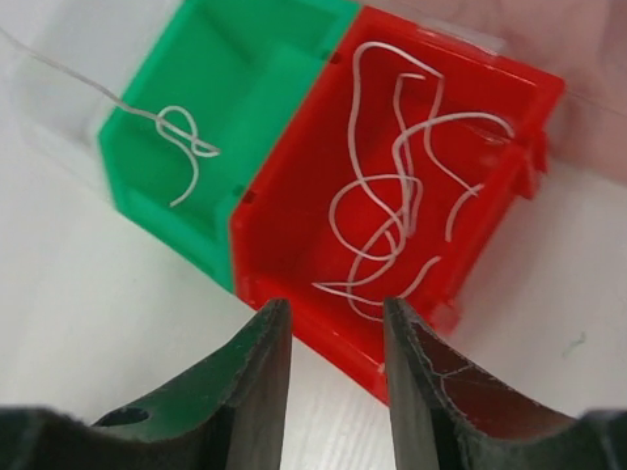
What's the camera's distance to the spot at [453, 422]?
69 mm

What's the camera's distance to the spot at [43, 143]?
450 mm

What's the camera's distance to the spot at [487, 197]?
259 mm

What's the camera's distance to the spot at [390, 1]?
346 mm

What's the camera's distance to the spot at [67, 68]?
460 mm

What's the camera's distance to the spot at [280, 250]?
342 mm

